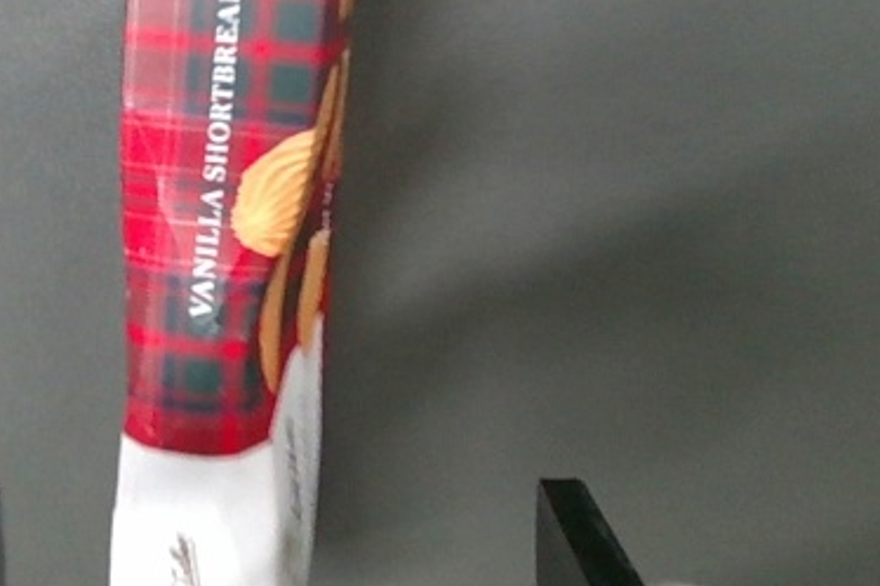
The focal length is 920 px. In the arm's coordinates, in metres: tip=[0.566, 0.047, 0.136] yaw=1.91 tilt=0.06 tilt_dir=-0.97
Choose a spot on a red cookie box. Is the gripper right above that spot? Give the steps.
Red cookie box: at (234, 325)
Where the gripper would land: (281, 415)
Gap right in the picture: about -0.007 m
Gap up in the picture: about 0.024 m
Picture right, in the arm's axes = (cos(yaw), sin(yaw)) = (cos(1.91), sin(1.91)) = (-0.333, 0.943)
Picture up, in the arm's axes = (-sin(yaw), cos(yaw)) = (-0.943, -0.333)
Move = gap right * picture right + gap up * picture up = -0.007 * (-0.333, 0.943) + 0.024 * (-0.943, -0.333) = (-0.020, -0.015) m
Target = tip + move = (0.566, 0.047) + (-0.020, -0.015) = (0.546, 0.032) m
Length of the move = sqrt((-0.020)^2 + (-0.015)^2) = 0.025 m
Lined up (within 0.02 m)? 0.025 >= 0.02, so no
